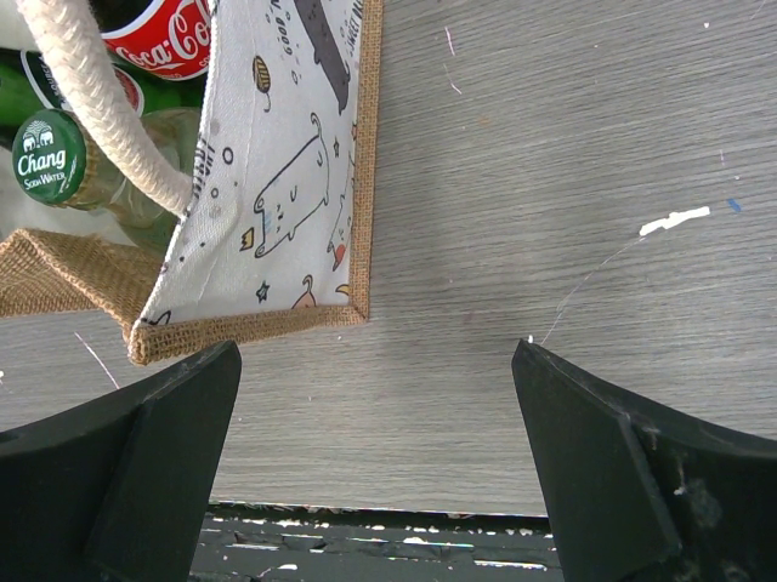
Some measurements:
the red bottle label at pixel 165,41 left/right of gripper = left
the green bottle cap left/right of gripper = left
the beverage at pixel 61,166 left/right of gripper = left
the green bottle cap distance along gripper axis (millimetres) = 36
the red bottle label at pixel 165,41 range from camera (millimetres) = 162
